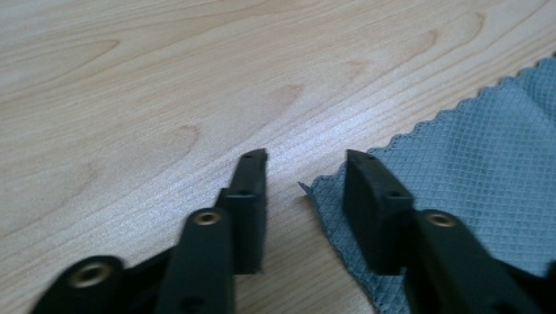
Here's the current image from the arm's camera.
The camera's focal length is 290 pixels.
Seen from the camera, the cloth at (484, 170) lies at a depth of twelve centimetres.
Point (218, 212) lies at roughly seven centimetres from the camera.
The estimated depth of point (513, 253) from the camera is nine centimetres.
